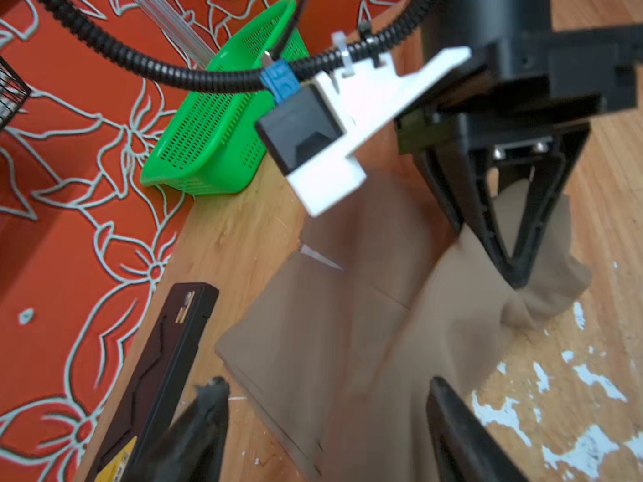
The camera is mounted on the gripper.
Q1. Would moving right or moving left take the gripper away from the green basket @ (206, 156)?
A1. Right.

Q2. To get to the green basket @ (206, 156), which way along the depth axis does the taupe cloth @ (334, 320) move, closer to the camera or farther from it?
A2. Farther.

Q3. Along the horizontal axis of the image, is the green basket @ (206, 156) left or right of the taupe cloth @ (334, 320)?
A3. Left.

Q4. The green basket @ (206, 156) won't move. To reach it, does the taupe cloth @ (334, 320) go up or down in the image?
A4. Up.

